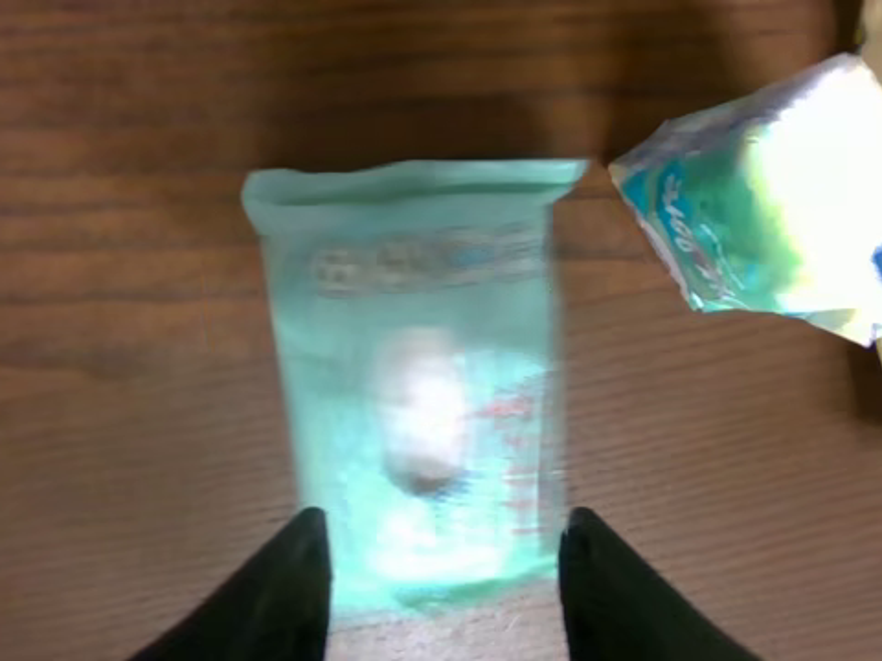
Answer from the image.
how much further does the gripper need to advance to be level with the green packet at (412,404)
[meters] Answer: The green packet at (412,404) is 0.075 meters ahead.
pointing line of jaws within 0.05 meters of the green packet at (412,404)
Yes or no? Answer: yes
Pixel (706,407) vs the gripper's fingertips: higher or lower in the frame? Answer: In the frame, pixel (706,407) appears higher than the gripper's fingertips.
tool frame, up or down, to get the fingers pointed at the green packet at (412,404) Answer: The gripper should go down.
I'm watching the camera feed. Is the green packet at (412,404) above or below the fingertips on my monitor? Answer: The green packet at (412,404) appears above the fingertips in the image.
